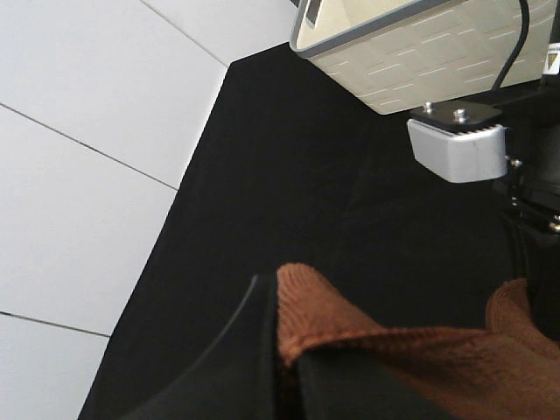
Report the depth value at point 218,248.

91 cm

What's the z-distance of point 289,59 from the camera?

102 cm

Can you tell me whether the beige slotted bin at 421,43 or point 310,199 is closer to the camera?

the beige slotted bin at 421,43

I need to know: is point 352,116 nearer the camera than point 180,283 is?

yes

